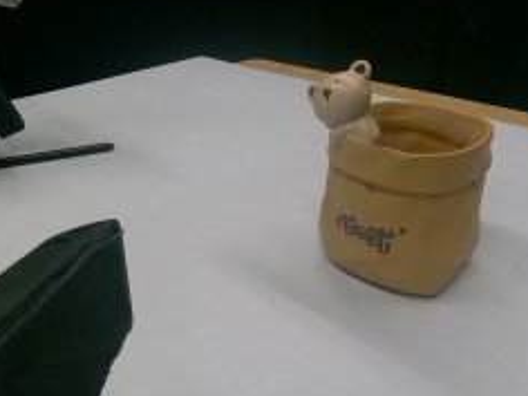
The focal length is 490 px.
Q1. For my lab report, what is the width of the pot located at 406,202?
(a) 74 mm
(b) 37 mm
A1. a

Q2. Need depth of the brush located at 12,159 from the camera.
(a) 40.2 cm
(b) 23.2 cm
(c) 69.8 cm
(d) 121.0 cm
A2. a

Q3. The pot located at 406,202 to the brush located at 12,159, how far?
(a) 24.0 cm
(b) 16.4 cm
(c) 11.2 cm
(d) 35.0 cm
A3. d

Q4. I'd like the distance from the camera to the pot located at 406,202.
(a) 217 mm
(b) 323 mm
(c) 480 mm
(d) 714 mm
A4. a

